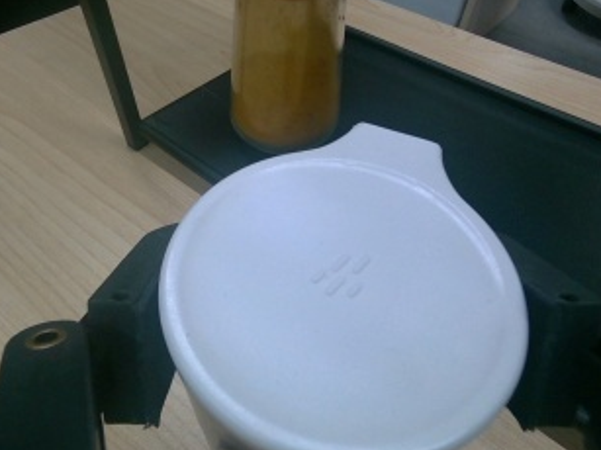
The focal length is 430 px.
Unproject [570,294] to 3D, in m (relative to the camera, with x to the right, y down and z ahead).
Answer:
(0.047, 0.012, 0.075)

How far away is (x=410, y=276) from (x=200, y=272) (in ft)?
0.123

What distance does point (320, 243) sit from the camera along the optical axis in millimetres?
81

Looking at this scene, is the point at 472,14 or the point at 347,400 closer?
the point at 347,400

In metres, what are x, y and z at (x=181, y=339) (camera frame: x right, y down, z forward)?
(-0.019, 0.018, 0.067)

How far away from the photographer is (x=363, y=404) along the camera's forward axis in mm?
63

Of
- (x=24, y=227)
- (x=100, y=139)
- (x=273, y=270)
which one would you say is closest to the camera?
(x=273, y=270)

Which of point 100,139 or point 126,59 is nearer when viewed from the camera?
point 100,139

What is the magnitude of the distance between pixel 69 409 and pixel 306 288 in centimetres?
3.9

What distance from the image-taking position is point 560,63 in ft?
5.463

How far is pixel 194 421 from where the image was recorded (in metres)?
0.194

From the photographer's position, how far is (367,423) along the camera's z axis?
61 millimetres

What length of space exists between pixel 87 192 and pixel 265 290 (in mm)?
248

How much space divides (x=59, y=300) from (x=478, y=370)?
8.90 inches

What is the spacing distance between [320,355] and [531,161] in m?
0.293

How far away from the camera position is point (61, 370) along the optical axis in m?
0.058

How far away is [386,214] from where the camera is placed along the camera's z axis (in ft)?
0.282

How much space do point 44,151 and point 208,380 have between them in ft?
1.004

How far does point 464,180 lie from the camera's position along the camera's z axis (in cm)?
28.9

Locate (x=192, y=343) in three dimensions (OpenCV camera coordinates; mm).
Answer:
(-17, 19, 67)

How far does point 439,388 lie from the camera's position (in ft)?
0.213

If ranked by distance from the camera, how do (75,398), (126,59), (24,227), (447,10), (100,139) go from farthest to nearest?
(447,10) → (126,59) → (100,139) → (24,227) → (75,398)
